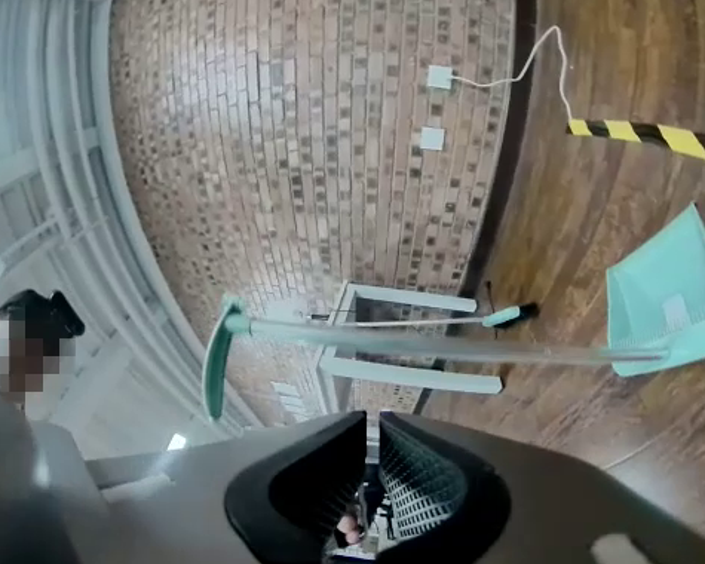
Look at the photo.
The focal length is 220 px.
Along the viewing direction, how far away is point x=358, y=312? 141.5 centimeters
From the camera's point of view, which is nearer: point x=319, y=318 or point x=309, y=174? point x=309, y=174
Do you think point x=340, y=303 or point x=244, y=376 is closer to the camera? point x=340, y=303
Point x=217, y=260 vs point x=527, y=434: is the first one farther from the camera? Write 1 for yes and 0 for no. 1
